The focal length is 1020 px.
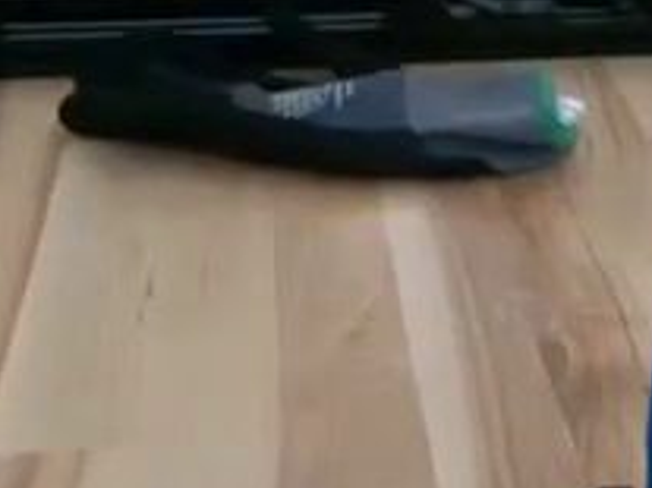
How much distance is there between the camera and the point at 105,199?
443 millimetres

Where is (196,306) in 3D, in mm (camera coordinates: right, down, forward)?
(-43, 23, 377)

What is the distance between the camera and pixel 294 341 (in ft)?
1.173

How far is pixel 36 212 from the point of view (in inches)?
17.31

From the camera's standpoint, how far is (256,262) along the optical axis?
0.400 metres

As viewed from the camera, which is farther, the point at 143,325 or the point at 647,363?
the point at 143,325

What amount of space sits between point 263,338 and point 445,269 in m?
0.075

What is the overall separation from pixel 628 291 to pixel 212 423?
0.157 metres

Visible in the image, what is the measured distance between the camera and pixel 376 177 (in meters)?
0.448

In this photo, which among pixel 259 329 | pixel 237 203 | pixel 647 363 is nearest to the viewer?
pixel 647 363

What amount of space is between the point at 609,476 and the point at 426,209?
16.2 cm

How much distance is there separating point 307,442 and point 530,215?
15.4 cm

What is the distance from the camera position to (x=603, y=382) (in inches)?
12.88

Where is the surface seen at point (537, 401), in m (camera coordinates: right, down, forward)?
(0.067, 0.050, 0.321)

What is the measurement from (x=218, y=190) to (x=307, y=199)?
1.47 inches

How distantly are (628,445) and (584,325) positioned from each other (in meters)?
0.062

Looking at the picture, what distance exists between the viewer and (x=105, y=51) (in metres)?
0.522

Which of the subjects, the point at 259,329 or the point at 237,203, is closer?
the point at 259,329

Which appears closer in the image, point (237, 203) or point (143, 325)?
point (143, 325)

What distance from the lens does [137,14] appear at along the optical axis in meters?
0.577

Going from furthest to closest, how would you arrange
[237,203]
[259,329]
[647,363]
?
[237,203] → [259,329] → [647,363]

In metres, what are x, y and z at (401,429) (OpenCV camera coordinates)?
(0.024, 0.058, 0.317)

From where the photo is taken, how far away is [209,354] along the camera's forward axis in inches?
13.96
